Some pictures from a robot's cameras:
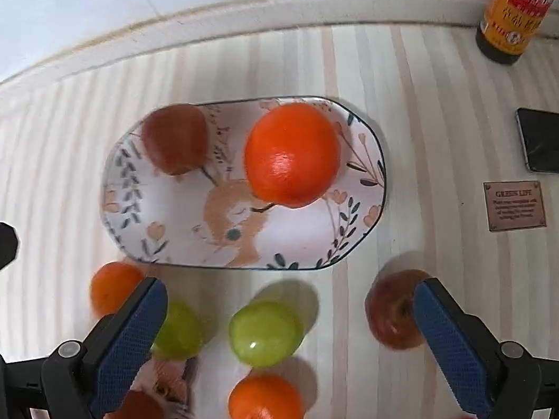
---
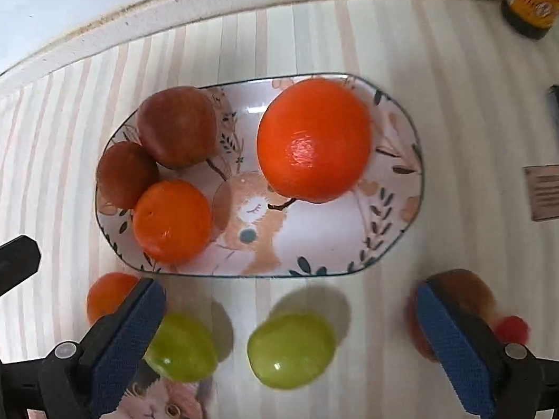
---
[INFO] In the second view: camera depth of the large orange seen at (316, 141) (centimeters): 18.9
